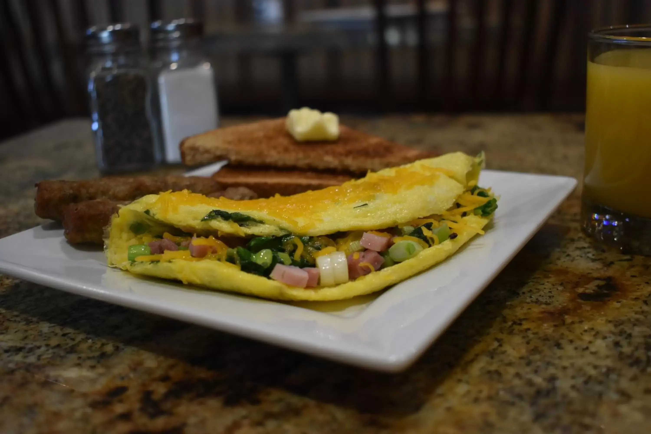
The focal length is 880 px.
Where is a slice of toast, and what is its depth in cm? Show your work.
Location: (295, 153)
Edges: (180, 145), (432, 155)
Apparent size = √((432 − 180)² + (155 − 145)²) = 252 px
Physical size ≈ 15.2 cm
Distance from the camera = focal length × physical size / apparent size = 880 × 15.2 / 252 = 53.1 cm
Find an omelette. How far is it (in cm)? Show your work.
Location: (306, 233)
Edges: (108, 256), (495, 207)
Apparent size = √((495 − 108)² + (256 − 207)²) = 390 px
Physical size ≈ 17.3 cm
Distance from the camera = focal length × physical size / apparent size = 880 × 17.3 / 390 = 39.0 cm
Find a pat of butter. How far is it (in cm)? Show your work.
Location: (312, 125)
Edges: (285, 122), (338, 128)
Apparent size = √((338 − 285)² + (128 − 122)²) = 53 px
Physical size ≈ 3.2 cm
Distance from the camera = focal length × physical size / apparent size = 880 × 3.2 / 53 = 53.1 cm
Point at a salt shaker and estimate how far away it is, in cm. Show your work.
Location: (120, 98)
Edges: (112, 24), (127, 170)
Apparent size = √((127 − 112)² + (170 − 24)²) = 147 px
Physical size ≈ 10.1 cm
Distance from the camera = focal length × physical size / apparent size = 880 × 10.1 / 147 = 60.5 cm
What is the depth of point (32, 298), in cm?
41.1
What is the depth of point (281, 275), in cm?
36.6
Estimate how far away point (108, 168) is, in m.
0.608
